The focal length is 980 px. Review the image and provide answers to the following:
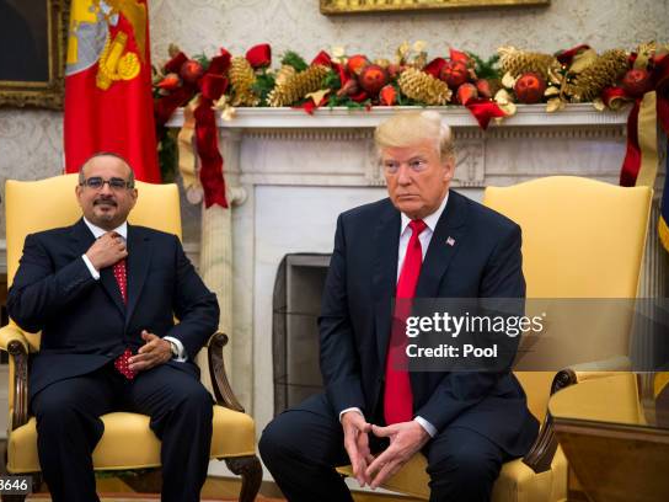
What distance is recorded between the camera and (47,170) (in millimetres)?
5007

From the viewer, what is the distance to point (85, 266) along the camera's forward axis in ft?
10.7

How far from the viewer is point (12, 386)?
3.19 meters

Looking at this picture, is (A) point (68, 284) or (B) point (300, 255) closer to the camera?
(A) point (68, 284)

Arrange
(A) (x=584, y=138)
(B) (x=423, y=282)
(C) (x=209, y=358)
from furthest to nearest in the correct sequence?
(A) (x=584, y=138) → (C) (x=209, y=358) → (B) (x=423, y=282)

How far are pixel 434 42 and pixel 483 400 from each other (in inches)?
91.8

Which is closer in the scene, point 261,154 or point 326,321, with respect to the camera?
point 326,321

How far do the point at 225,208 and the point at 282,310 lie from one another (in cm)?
56

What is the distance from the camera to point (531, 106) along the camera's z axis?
4.01 m

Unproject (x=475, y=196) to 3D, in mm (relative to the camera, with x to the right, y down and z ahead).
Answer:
(626, -243, 4359)

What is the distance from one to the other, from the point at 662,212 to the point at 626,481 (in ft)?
6.78

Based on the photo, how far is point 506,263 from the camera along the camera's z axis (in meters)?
2.76

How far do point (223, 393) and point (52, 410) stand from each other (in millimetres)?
614

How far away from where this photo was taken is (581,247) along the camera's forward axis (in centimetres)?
333

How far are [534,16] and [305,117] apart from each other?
1.14m

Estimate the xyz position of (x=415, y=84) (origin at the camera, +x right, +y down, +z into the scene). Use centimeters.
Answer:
(33, -69, 405)

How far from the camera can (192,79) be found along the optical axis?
173 inches

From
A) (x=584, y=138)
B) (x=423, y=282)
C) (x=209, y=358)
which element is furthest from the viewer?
(x=584, y=138)

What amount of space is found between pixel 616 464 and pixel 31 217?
2503 millimetres

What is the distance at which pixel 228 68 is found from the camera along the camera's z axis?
437cm

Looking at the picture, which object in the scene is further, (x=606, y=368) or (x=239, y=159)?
(x=239, y=159)

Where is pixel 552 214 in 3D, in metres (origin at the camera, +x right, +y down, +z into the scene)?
(0.76, -0.13, 3.40)

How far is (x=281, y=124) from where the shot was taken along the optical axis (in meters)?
4.38
